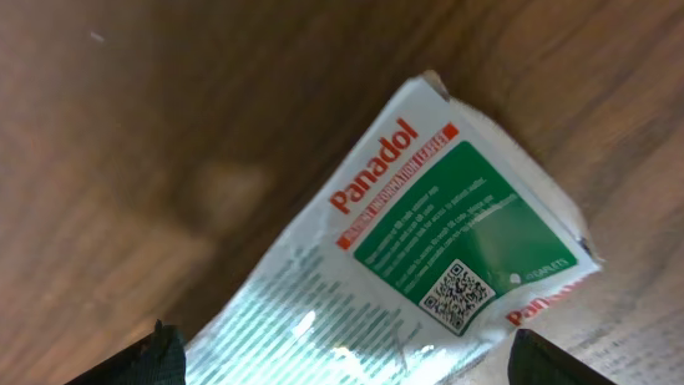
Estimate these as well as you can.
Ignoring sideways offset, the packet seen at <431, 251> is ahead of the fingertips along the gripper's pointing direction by 1.9 centimeters.
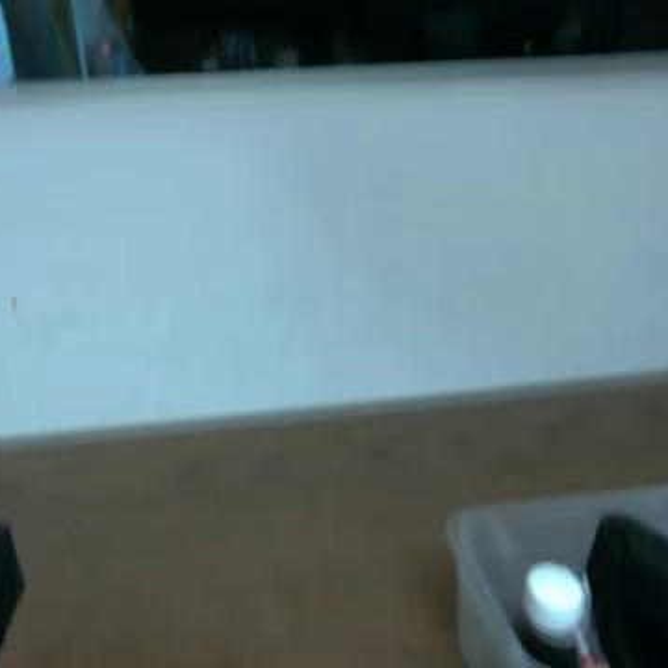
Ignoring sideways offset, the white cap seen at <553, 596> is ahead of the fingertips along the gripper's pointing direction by 15.7 centimeters.
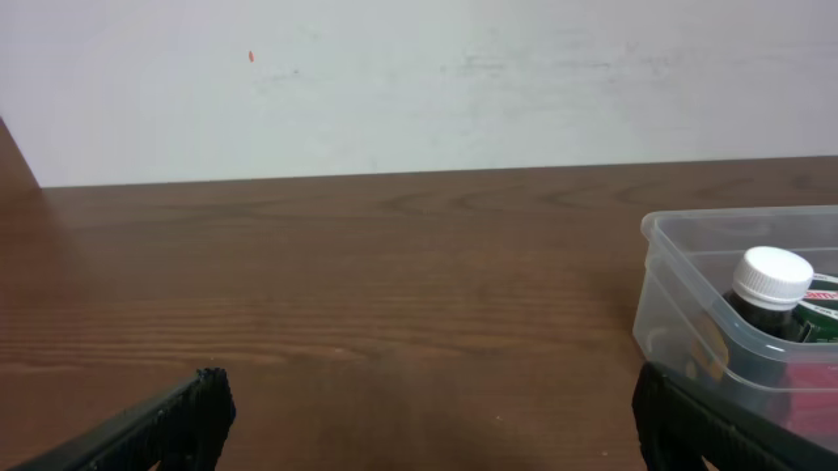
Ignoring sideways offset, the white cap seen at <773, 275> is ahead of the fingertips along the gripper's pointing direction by 10.7 centimeters.
